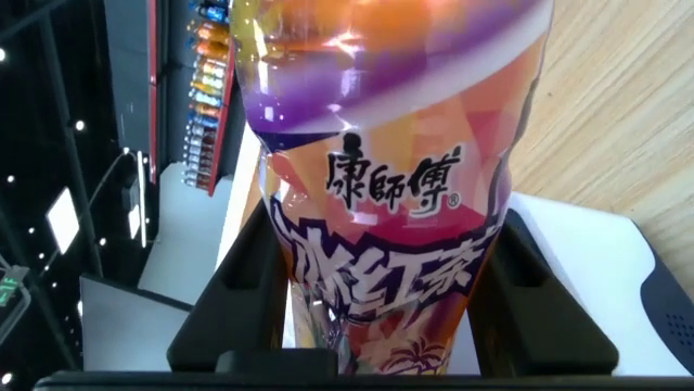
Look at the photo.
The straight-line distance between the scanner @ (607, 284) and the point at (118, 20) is 2274 mm.
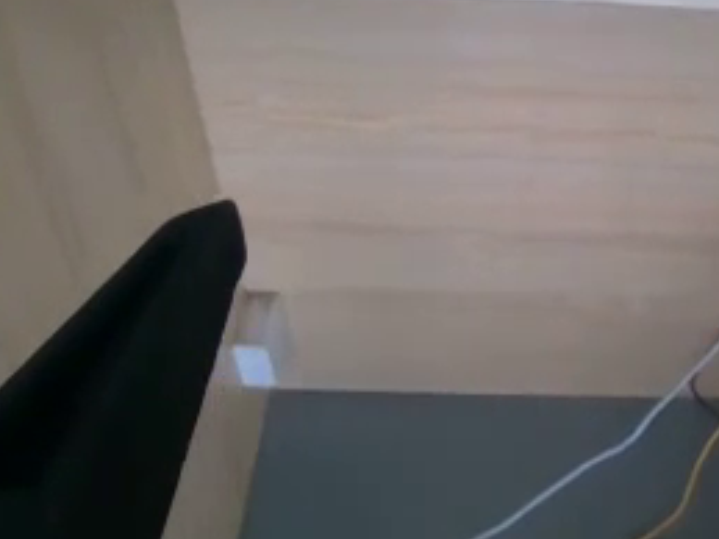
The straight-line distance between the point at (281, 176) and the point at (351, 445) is 414 mm.
